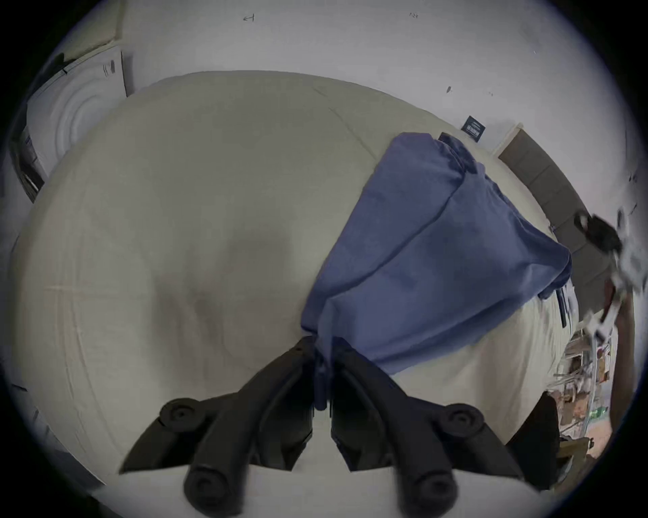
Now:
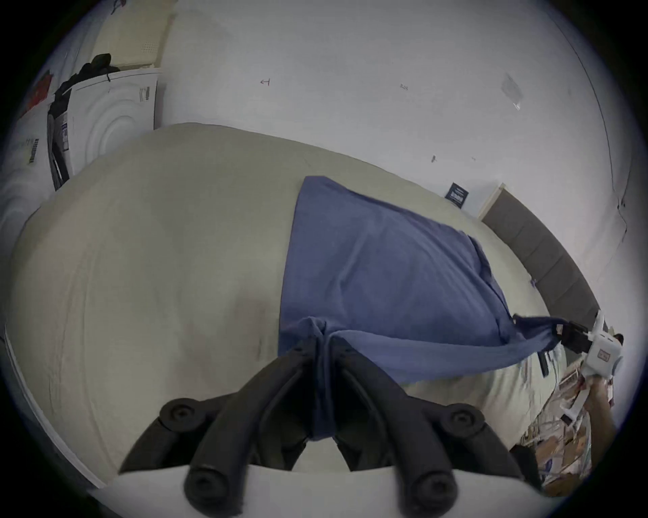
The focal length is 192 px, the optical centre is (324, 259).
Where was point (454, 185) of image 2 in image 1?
[470, 118]
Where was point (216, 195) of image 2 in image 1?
[211, 131]
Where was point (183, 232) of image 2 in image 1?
[173, 181]
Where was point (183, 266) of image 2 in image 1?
[178, 225]
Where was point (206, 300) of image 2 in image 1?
[219, 267]
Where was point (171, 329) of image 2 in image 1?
[179, 322]
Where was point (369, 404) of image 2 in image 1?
on the gripper
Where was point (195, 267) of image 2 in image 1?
[196, 222]
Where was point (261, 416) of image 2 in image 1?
on the gripper
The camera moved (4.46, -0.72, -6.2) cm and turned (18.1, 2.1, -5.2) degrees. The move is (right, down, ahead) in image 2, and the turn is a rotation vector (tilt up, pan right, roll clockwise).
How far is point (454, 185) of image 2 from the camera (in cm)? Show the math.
Match in image 1: (470, 118)
Lens distortion: too large to triangulate
Depth ≈ 100.0 cm
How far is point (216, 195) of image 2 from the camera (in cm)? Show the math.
Match in image 1: (211, 131)
Lens distortion: too large to triangulate
Depth ≈ 30.1 cm
